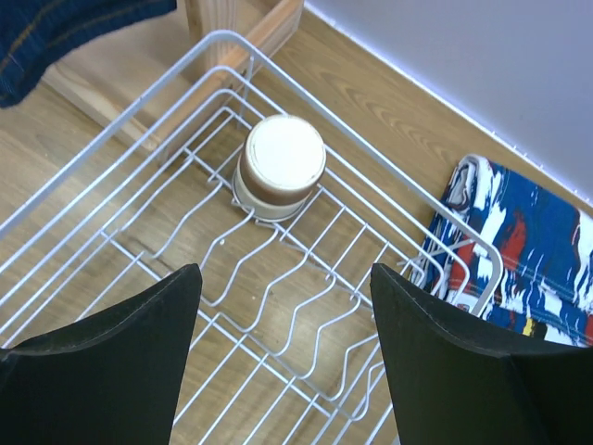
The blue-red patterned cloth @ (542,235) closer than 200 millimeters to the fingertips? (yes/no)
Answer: No
